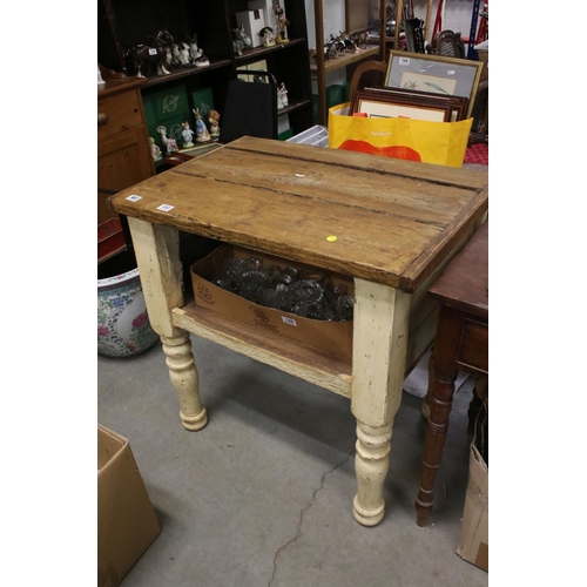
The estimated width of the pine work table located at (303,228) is 80 centimetres.
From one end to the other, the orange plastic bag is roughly 42 centimetres.
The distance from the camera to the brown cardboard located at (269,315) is 190 centimetres.
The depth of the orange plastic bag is 237 centimetres.
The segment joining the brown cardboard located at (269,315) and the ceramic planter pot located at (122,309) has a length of 71 centimetres.
